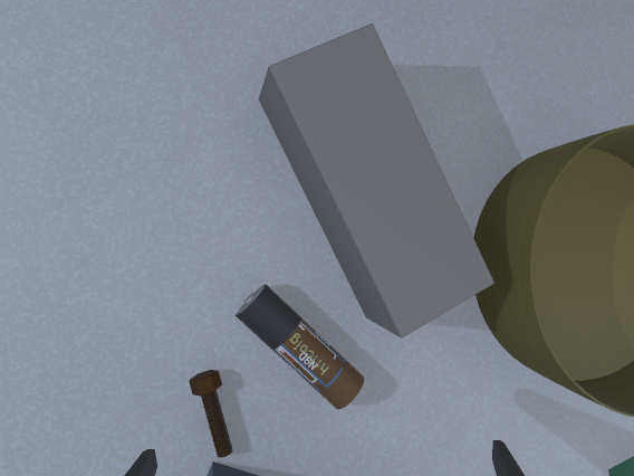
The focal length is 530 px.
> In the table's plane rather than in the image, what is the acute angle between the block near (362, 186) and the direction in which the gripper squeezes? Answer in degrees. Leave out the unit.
65
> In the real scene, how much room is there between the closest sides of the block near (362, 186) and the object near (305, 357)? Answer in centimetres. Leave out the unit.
2.3
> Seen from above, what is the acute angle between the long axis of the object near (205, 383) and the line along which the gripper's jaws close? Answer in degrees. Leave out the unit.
76
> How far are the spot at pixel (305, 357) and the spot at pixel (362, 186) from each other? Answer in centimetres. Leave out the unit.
9.0
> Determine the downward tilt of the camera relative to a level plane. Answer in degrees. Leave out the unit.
80
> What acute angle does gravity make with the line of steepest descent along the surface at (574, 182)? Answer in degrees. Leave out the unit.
90
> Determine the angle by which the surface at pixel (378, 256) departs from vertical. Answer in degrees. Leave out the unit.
90
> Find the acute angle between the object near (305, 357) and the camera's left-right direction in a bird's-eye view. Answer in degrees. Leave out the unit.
44
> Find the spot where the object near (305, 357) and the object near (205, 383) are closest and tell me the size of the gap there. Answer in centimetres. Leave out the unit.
2.5
